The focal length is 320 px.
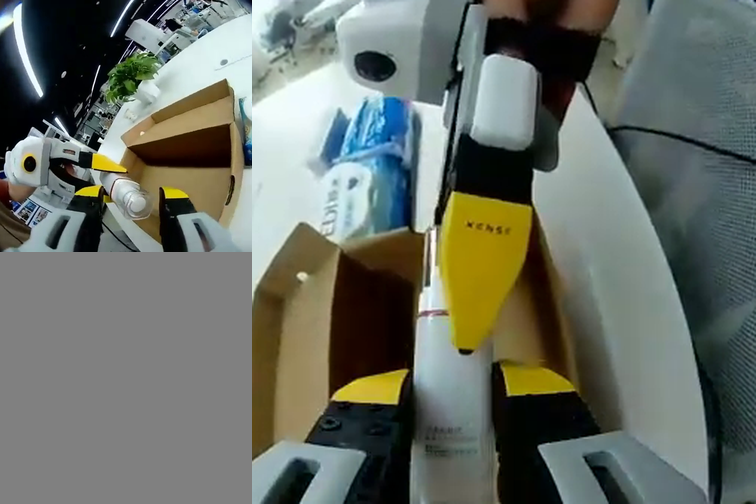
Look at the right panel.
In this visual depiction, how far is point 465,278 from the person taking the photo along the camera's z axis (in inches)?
3.84

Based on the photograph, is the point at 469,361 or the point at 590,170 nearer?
the point at 469,361

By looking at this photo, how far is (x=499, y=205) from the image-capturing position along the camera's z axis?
0.098m

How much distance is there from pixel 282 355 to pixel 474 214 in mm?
293

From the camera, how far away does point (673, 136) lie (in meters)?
0.265

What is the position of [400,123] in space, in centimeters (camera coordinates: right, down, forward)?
(-12.8, -16.3, 36.1)

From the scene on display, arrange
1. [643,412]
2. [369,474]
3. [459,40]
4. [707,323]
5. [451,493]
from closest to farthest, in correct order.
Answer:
[369,474] < [451,493] < [459,40] < [643,412] < [707,323]

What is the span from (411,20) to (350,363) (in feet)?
0.705

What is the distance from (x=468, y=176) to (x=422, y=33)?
73 mm

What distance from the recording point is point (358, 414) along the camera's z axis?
0.237 feet

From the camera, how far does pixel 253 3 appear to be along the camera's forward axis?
230.3 cm

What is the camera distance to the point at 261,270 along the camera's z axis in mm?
339

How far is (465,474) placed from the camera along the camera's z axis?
3.30 inches

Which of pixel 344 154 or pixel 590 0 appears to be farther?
pixel 344 154

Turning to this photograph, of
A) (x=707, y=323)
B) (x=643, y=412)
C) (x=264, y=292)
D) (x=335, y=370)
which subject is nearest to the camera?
(x=335, y=370)

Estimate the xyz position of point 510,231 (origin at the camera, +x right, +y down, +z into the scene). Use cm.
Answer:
(0.2, -0.6, 9.8)

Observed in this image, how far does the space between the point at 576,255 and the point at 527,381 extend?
0.205 meters

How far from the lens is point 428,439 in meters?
0.089

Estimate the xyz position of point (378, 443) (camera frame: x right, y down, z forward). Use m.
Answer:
(-0.028, 0.048, 0.062)

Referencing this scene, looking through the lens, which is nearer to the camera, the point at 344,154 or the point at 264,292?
the point at 264,292

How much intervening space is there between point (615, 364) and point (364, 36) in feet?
0.905

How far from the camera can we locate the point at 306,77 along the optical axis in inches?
25.86

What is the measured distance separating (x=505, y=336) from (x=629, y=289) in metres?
0.116
